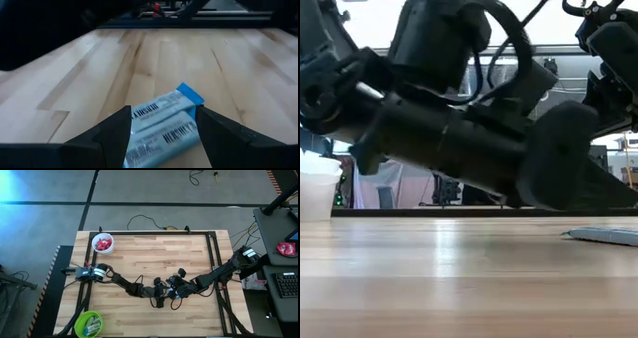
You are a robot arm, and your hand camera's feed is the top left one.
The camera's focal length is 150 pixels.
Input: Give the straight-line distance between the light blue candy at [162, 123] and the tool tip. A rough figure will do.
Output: around 4 cm
